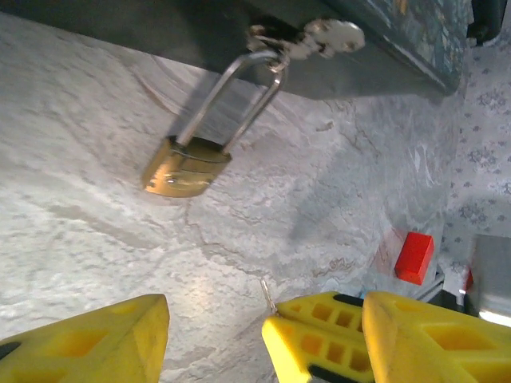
Horizontally speaking, is the small red block located at [413, 257] right of the tool tip? (Y/N) Y
what is distance of the small red block located at [413, 257] to the camera 0.420 meters or so.
